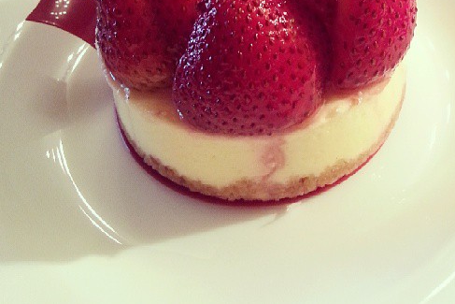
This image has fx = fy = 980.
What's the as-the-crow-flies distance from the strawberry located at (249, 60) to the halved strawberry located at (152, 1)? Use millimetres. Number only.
30
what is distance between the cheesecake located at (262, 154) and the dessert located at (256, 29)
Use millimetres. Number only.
42
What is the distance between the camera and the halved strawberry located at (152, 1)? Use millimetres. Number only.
236
